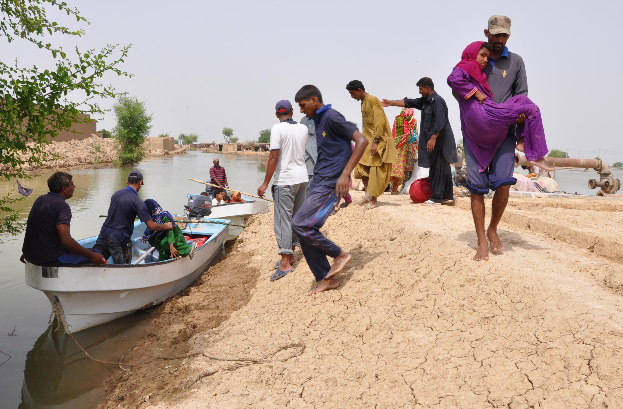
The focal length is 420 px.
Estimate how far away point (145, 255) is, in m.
5.734
